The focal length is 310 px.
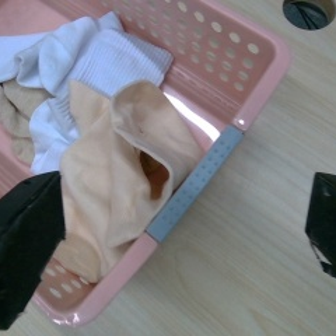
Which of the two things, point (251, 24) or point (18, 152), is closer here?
point (251, 24)

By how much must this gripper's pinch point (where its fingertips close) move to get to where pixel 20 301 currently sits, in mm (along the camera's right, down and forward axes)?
(-40, 25, -43)

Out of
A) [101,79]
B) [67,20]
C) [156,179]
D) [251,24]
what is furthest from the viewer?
[67,20]

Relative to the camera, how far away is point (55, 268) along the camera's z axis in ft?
0.67

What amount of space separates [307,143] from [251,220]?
0.268ft

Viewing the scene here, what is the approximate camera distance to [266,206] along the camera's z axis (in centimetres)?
24.8

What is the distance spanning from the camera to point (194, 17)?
219 mm

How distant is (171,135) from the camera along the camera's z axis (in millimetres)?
255

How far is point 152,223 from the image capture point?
0.17 m

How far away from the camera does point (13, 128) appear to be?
254 mm

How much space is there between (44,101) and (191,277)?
187mm

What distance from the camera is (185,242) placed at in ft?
0.80

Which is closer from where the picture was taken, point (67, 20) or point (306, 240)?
point (306, 240)

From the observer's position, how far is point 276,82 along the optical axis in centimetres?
18.3

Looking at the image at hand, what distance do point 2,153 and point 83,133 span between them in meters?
0.09

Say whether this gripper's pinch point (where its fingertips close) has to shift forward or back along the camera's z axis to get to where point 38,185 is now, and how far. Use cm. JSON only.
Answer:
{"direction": "back", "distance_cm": 3.0}

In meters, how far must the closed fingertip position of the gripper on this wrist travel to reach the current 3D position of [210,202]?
0.14

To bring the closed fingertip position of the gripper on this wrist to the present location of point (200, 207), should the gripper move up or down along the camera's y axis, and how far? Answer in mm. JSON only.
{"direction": "down", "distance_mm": 26}

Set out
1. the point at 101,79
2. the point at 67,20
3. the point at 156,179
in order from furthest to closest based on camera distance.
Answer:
the point at 67,20
the point at 101,79
the point at 156,179

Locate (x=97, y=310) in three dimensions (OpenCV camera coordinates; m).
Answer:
(-0.037, 0.073, 0.155)

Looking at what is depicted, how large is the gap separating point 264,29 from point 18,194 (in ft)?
0.59

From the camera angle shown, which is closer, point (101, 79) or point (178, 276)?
point (178, 276)

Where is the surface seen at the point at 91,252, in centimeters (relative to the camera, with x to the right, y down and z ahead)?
(-5.6, 6.2, 22.2)

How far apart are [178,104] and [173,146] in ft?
0.14

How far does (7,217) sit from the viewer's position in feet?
0.22

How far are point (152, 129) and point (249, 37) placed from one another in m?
0.10

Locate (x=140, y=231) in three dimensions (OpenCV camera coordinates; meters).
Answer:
(-0.016, 0.038, 0.180)
